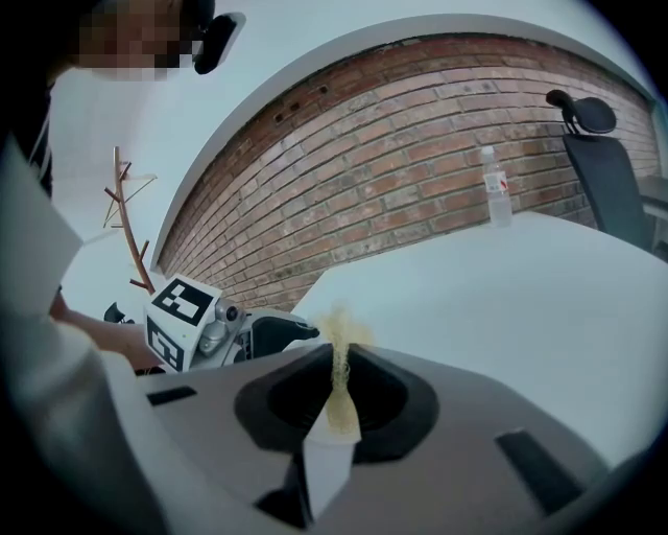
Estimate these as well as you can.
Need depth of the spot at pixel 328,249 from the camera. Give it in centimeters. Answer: about 59.0 cm
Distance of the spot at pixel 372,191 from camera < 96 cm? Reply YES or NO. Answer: YES
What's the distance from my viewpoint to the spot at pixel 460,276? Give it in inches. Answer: about 9.9 in
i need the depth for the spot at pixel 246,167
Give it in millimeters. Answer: about 545 mm
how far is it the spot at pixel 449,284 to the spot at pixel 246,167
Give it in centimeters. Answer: about 80.2 cm
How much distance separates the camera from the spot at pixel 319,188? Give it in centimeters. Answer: about 50.8 cm
